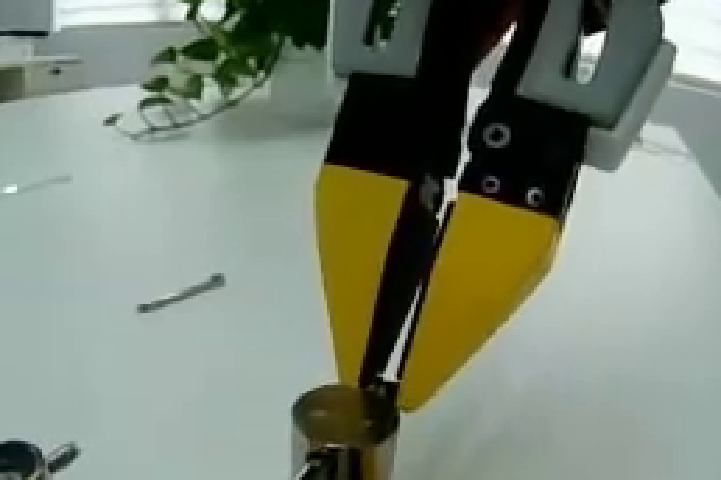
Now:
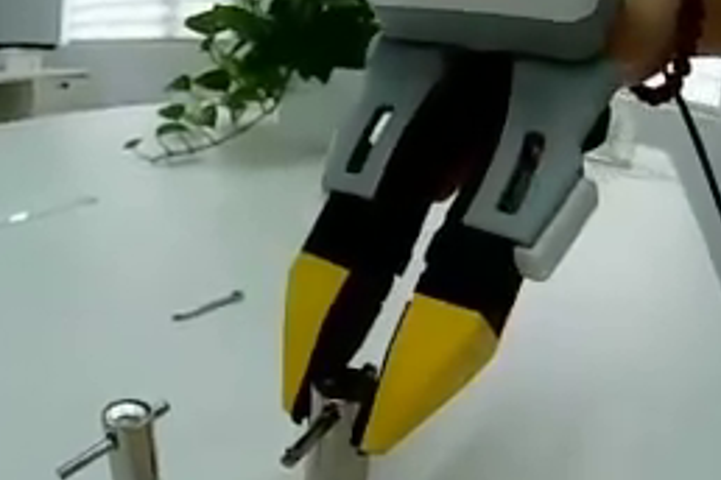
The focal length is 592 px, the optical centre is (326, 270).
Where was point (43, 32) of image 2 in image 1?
[34, 19]
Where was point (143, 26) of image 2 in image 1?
[136, 10]
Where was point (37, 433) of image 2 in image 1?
out of view
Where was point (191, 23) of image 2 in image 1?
out of view
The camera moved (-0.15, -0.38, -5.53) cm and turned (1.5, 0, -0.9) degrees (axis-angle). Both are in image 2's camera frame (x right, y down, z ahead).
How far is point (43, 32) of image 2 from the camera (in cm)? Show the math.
In image 1: (34, 19)
Lens distortion: too large to triangulate
Depth ~ 391.5 cm
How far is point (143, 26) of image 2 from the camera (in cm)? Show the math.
In image 1: (136, 10)
Lens distortion: too large to triangulate
Depth ~ 337.7 cm
